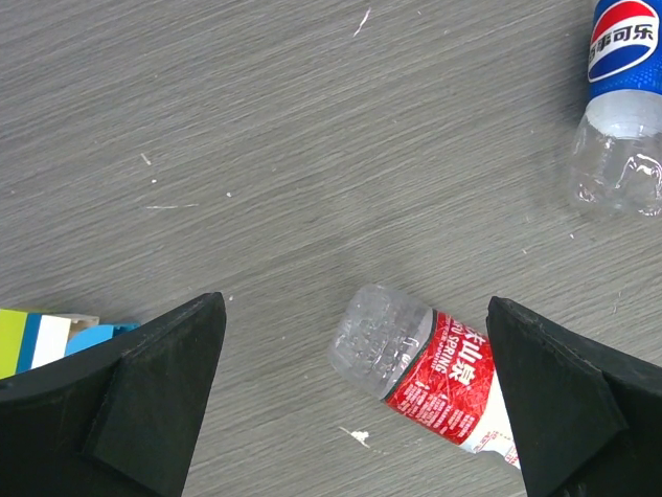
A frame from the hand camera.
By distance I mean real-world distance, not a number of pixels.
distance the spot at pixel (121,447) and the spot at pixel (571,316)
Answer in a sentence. A string stretched from the spot at pixel (121,447) to the spot at pixel (571,316) would measure 28.7 cm.
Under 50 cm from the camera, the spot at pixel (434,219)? yes
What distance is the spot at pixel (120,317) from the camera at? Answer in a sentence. From the lens, the spot at pixel (120,317) is about 32.4 cm away.
